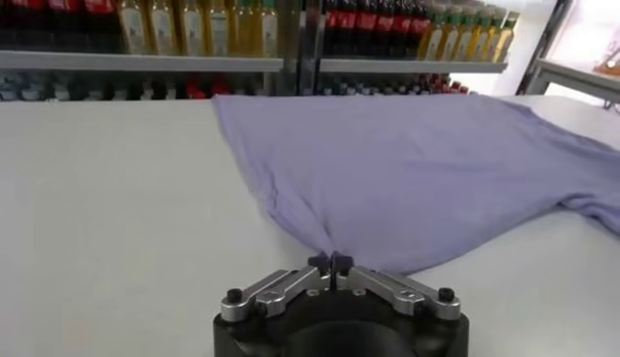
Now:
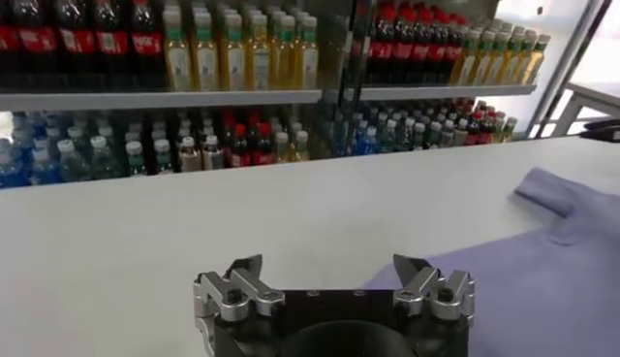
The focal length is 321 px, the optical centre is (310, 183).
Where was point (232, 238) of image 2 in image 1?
[123, 149]
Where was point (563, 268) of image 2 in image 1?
[458, 185]
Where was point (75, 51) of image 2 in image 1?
[20, 5]
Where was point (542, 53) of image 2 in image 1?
[511, 30]
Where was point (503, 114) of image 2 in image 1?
[476, 93]
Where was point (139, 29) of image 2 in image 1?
out of view
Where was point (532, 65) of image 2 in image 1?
[502, 42]
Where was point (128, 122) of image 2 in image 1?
[88, 89]
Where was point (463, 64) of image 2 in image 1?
[430, 38]
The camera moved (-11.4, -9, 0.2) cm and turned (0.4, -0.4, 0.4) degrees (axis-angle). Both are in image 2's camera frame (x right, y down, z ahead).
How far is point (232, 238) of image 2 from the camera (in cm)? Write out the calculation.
In image 1: (123, 149)
Lens distortion: small
Corrected for the turn = (123, 149) rotated by (-0.4, 0.4, -0.4) degrees = (126, 153)
Parallax in x = 126 - 232 = -106 px
Pixels from centre = 126 - 310 = -184 px
Depth = (focal length · move right - pixels from centre · move ahead) / parallax = (321 · (-11.4) - (-184) · 0.2) / (-106) = (-3659.4 - (-36.8)) / (-106) = -3622.6 / (-106) = 34.2 cm
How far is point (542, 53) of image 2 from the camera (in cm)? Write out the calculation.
In image 1: (511, 30)
Lens distortion: small
Corrected for the turn = (511, 30) rotated by (-0.4, 0.4, -0.4) degrees = (512, 31)
Parallax in x = 512 - 542 = -30 px
Pixels from centre = 512 - 310 = 202 px
Depth = (focal length · move right - pixels from centre · move ahead) / parallax = (321 · (-11.4) - 202 · 0.2) / (-30) = (-3659.4 - 40.4) / (-30) = -3699.8 / (-30) = 123.3 cm
